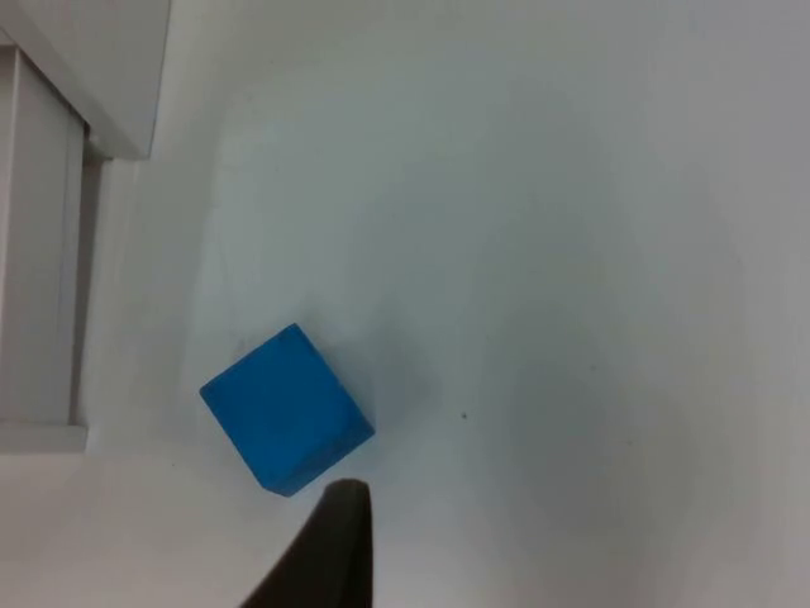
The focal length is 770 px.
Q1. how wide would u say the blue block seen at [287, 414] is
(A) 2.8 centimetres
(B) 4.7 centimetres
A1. B

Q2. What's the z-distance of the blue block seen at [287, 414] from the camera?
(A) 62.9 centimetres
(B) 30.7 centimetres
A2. B

